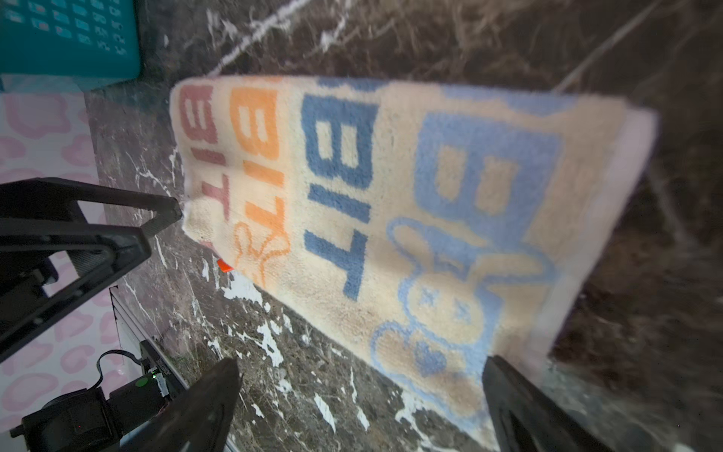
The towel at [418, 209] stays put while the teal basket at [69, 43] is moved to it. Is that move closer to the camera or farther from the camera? Closer
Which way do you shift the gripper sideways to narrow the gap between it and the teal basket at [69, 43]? Left
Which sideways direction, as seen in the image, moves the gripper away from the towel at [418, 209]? Left
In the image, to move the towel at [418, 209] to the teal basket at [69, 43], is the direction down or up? Up
